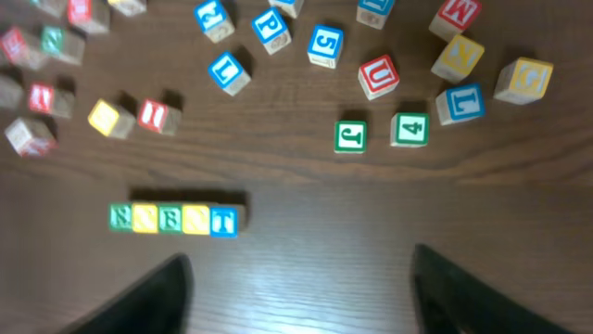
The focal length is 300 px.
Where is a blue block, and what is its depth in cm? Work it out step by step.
Pixel: (223, 214)
Opposite edges: (224, 208), (224, 237)
Apparent span = 237 − 208 = 29 px
Physical span ≈ 3.0 cm
Distance = focal length × physical span ÷ apparent span = 300 × 3.0 ÷ 29 = 31.0 cm
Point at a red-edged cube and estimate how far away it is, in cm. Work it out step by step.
Pixel: (377, 73)
Opposite edges: (361, 85), (394, 69)
Apparent span = √((394 − 361)² + (85 − 69)²) = 37 px
Physical span ≈ 3.5 cm
Distance = focal length × physical span ÷ apparent span = 300 × 3.5 ÷ 37 = 28.4 cm
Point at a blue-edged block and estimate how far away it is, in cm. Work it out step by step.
Pixel: (326, 43)
Opposite edges: (309, 42), (341, 50)
Apparent span = √((341 − 309)² + (50 − 42)²) = 33 px
Physical span ≈ 3.3 cm
Distance = focal length × physical span ÷ apparent span = 300 × 3.3 ÷ 33 = 30.0 cm
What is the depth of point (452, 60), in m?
0.283
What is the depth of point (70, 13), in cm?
35.0
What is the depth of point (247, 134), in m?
0.345
